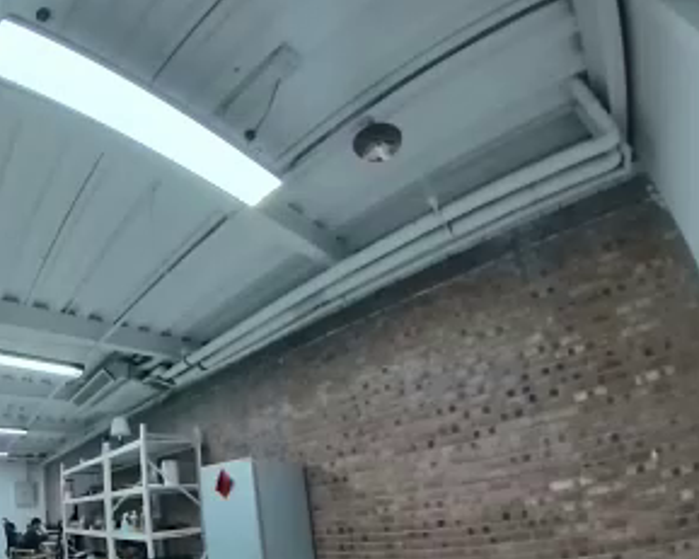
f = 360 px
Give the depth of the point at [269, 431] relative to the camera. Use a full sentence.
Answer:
Relative to the camera, the point at [269, 431] sits at a depth of 2.54m.
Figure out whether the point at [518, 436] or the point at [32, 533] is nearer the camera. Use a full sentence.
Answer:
Of the point at [518, 436] and the point at [32, 533], the one nearer the lens is the point at [518, 436].
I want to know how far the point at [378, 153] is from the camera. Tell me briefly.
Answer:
The point at [378, 153] is at a depth of 1.46m.
